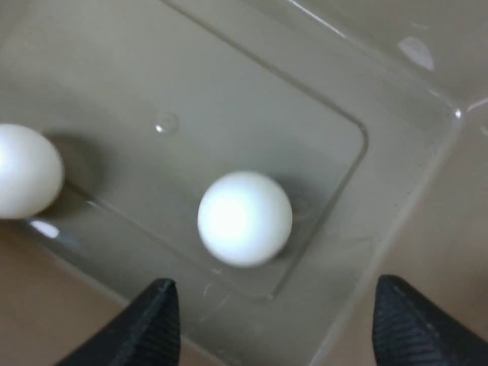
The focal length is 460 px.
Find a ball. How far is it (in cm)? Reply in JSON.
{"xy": [8, 166], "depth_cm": 17.6}
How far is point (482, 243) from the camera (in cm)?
17.0
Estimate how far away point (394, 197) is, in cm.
22.1
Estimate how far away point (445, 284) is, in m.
0.175
